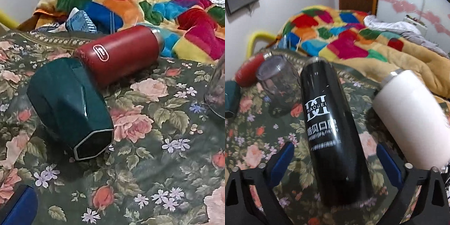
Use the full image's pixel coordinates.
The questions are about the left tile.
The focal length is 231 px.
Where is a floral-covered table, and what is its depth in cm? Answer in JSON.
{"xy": [152, 218], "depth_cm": 19.1}
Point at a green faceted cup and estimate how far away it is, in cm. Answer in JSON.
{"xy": [69, 109], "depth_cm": 19.6}
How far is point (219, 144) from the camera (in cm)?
24.4
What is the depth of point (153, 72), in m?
0.328
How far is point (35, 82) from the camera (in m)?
0.212
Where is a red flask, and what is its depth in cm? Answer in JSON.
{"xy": [122, 55], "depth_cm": 27.7}
